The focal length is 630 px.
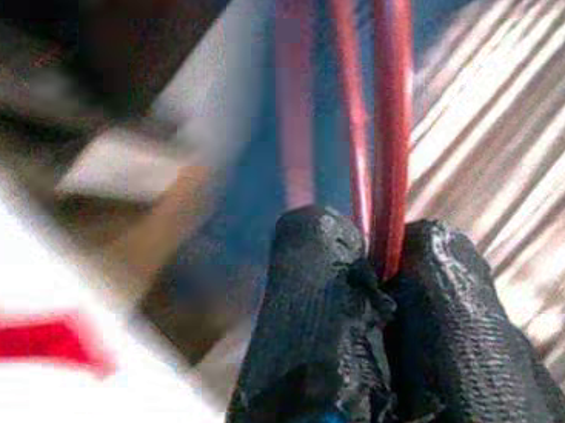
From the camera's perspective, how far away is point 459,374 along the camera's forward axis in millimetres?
61

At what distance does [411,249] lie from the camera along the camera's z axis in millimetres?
80

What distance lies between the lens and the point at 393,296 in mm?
76

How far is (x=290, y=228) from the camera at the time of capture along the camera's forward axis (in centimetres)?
8.3

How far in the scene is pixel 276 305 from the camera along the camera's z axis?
0.071m

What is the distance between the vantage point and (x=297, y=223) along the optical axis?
83 mm

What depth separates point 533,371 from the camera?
0.206ft

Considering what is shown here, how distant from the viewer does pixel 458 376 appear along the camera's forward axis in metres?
0.061

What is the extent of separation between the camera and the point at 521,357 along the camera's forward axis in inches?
2.50
